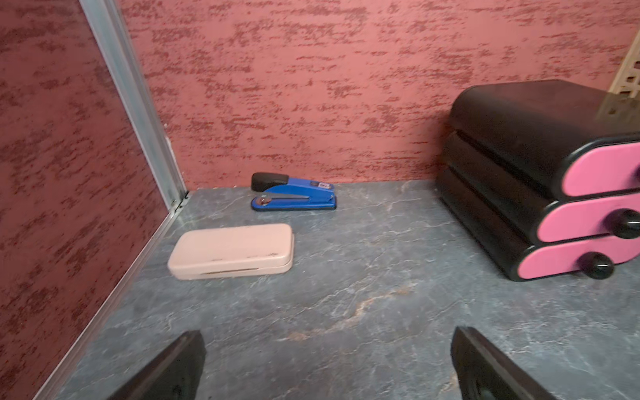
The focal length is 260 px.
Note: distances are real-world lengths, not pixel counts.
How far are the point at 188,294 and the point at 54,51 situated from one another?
337 millimetres

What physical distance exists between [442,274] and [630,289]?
22.3 cm

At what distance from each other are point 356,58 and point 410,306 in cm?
37.1

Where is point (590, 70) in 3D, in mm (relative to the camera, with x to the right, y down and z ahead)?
(486, -217, 447)

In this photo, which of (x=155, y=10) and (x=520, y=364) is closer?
(x=520, y=364)

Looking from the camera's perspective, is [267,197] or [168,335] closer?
[168,335]

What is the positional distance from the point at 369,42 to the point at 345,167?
224 millimetres

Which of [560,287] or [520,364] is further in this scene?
[560,287]

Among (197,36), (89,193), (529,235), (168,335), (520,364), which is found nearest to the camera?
(520,364)

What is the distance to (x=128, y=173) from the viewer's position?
462 millimetres

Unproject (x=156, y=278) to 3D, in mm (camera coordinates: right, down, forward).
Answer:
(-224, 101, 373)

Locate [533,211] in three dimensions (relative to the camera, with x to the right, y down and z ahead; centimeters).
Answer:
(23.1, 1.1, 27.5)

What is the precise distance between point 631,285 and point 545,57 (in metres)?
0.353

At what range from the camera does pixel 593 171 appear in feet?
0.790

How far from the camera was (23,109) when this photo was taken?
0.305 m

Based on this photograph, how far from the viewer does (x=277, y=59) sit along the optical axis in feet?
1.454

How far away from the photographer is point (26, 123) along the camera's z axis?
308 millimetres

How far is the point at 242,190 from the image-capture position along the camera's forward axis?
54.1cm

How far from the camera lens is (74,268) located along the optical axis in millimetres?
361

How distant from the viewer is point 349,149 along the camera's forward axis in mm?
533

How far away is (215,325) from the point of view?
313 mm

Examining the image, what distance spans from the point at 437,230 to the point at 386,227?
3.18 inches

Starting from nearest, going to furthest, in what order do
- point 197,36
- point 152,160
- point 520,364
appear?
point 520,364
point 197,36
point 152,160
